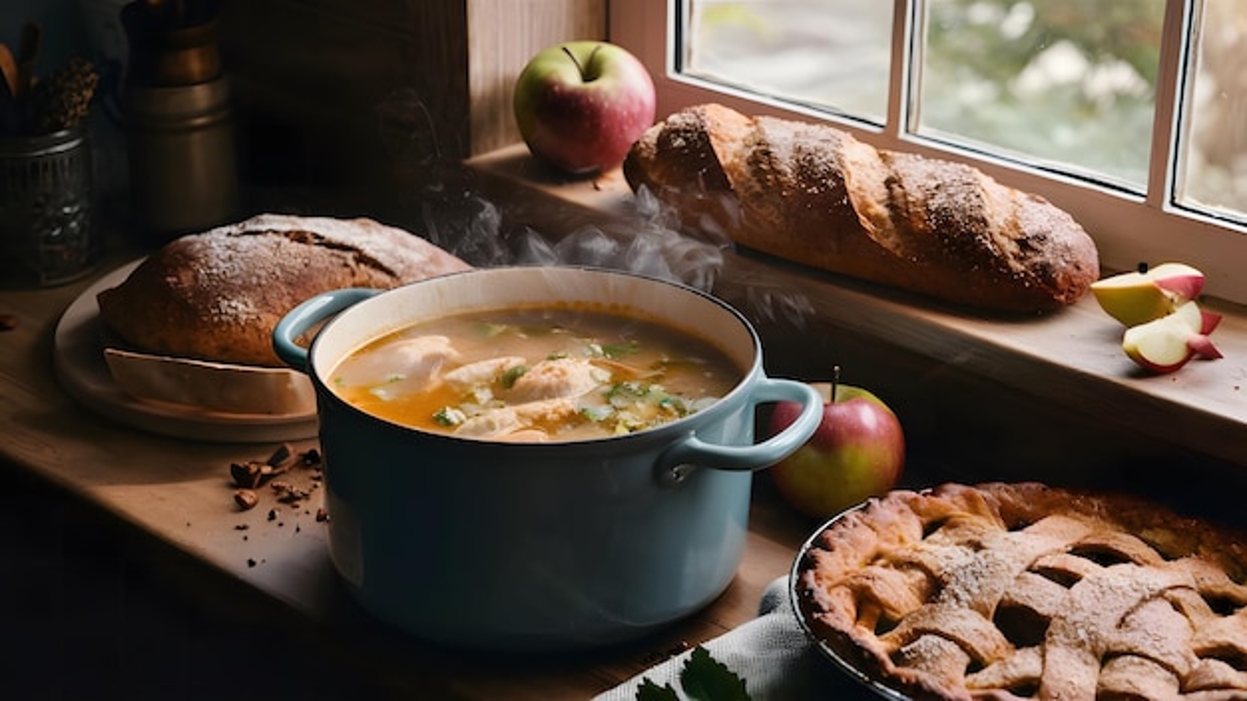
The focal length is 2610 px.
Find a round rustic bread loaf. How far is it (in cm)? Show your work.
Position in the image: (257, 283)
Endpoints: (106, 319), (453, 255)
Size in pixels = sqrt((453 - 106)^2 + (319 - 255)^2) = 353 px
Physical size: about 22.4 cm
Depth = focal length * physical size / size in pixels = 2610 * 22.4 / 353 = 165.6 cm
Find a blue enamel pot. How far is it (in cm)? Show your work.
Position in the image: (536, 498)
Endpoints: (325, 467), (803, 443)
Size in pixels = sqrt((803 - 325)^2 + (467 - 443)^2) = 479 px
Physical size: about 25.4 cm
Depth = focal length * physical size / size in pixels = 2610 * 25.4 / 479 = 138.4 cm
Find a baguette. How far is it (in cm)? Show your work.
Position in the image: (863, 212)
Endpoints: (632, 148), (1098, 275)
Size in pixels = sqrt((1098 - 632)^2 + (275 - 148)^2) = 483 px
Physical size: about 29.4 cm
Depth = focal length * physical size / size in pixels = 2610 * 29.4 / 483 = 158.9 cm
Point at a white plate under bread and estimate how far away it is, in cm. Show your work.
Position in the image: (176, 385)
Endpoints: (54, 345), (315, 431)
Size in pixels = sqrt((315 - 54)^2 + (431 - 345)^2) = 275 px
Physical size: about 17.2 cm
Depth = focal length * physical size / size in pixels = 2610 * 17.2 / 275 = 163.2 cm
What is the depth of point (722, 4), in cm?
180.7
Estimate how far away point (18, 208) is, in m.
1.83
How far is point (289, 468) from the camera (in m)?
1.61
